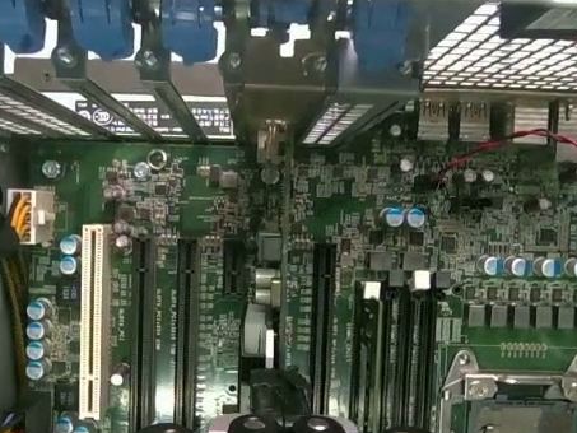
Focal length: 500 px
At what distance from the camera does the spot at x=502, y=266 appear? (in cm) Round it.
about 24 cm
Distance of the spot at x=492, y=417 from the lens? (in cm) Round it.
about 24 cm
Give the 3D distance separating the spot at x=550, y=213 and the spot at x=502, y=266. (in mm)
about 34 mm
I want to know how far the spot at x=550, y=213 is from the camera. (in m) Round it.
about 0.24 m
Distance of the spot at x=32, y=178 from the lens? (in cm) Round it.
about 22 cm
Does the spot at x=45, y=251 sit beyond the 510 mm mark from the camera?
no
